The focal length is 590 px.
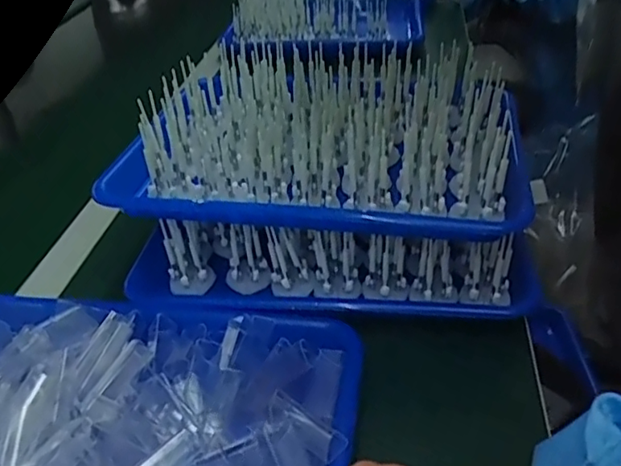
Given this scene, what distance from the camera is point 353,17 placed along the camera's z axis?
93.9cm

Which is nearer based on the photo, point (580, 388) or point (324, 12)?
point (580, 388)

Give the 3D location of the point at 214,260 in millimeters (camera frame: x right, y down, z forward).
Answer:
(-88, 25, 539)

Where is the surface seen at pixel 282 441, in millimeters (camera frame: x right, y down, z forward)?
(-17, 127, 360)

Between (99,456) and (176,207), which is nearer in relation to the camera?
(99,456)

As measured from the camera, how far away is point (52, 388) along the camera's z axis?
1.249 ft

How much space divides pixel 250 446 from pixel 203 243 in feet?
0.756

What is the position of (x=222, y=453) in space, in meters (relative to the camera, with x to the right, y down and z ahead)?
(-0.053, 0.132, 0.354)

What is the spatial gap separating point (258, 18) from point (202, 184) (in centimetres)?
60.5

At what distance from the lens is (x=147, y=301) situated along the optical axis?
0.477m

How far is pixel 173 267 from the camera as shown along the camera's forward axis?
1.640 ft

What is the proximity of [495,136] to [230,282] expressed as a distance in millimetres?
244

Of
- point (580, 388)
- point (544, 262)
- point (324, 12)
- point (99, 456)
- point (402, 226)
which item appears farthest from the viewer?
point (544, 262)

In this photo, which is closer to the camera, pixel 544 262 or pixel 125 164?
pixel 125 164

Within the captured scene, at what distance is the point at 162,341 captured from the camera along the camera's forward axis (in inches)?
17.18

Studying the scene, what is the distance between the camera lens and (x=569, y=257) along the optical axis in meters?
1.273

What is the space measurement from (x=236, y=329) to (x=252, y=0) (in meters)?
0.711

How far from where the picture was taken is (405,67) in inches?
21.72

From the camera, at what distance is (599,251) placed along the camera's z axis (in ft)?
3.560

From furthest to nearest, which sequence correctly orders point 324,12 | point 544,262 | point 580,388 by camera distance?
point 544,262, point 324,12, point 580,388

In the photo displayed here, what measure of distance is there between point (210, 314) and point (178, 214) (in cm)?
8.1

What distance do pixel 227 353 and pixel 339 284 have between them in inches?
4.61

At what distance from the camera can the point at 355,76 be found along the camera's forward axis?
560 millimetres
